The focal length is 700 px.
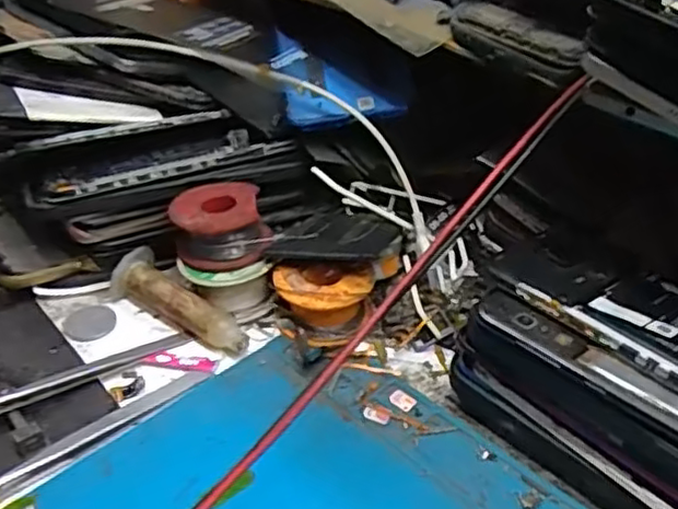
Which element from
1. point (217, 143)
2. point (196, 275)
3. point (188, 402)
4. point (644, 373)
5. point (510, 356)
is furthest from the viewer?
point (217, 143)

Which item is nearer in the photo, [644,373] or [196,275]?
[644,373]

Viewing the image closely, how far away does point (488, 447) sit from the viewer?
32.2cm

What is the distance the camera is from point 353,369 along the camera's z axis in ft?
1.177

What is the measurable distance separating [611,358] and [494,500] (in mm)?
83

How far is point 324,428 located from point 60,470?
0.117 metres

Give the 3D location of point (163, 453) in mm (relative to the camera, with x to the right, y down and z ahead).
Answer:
(-79, 91, 320)

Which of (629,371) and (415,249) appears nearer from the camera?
(629,371)

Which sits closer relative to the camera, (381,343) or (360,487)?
(360,487)

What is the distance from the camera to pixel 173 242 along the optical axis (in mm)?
414

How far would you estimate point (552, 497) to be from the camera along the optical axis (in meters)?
0.300

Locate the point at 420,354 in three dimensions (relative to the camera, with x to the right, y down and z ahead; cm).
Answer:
(4.4, 5.3, 37.2)

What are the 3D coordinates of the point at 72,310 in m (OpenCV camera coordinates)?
(-0.148, 0.032, 0.400)

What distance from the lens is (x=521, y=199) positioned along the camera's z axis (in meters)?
0.381

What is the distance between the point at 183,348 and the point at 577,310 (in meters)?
0.203

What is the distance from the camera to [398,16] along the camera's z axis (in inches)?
14.27

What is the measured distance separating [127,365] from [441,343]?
16.2cm

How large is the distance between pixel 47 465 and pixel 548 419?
0.714 ft

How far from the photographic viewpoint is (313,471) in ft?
1.020

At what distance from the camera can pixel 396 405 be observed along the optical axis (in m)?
0.340

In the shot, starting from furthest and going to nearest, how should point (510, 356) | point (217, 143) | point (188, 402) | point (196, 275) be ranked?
point (217, 143), point (196, 275), point (188, 402), point (510, 356)

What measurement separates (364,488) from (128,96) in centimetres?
28.8

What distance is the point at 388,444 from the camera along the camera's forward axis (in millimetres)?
323
